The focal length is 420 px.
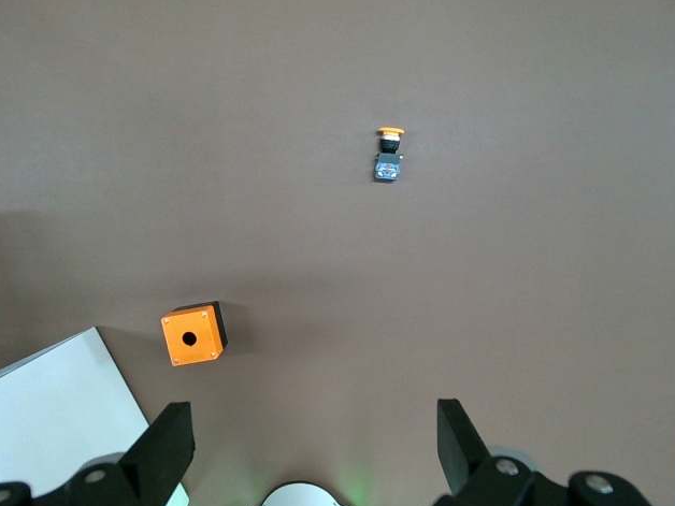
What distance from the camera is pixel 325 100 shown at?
2.104 feet

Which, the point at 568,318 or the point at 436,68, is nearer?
the point at 436,68

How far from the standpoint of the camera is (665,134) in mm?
641

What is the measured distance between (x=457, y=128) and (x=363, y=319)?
33.9cm

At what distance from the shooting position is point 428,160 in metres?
0.651

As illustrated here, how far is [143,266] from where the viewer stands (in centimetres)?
67.9

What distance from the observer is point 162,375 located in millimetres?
703

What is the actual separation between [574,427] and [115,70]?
3.132 feet

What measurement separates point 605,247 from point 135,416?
2.698 ft

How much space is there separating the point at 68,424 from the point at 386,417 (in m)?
0.473

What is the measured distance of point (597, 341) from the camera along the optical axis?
0.688 meters

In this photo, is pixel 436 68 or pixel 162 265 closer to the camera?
pixel 436 68

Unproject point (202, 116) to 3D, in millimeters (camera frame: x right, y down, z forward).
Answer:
(-209, -212, 646)

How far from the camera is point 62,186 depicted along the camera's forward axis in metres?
0.662

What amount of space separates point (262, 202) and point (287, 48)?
23.6 centimetres

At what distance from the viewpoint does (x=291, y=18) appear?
625 millimetres

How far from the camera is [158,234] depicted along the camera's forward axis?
2.204 ft

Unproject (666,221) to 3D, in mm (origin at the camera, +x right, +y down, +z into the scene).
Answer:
(532, -50, 660)

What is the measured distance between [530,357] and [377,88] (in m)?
0.506

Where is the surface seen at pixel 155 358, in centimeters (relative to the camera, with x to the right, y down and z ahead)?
(-30.7, 17.8, 69.9)

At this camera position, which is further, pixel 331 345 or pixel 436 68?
pixel 331 345
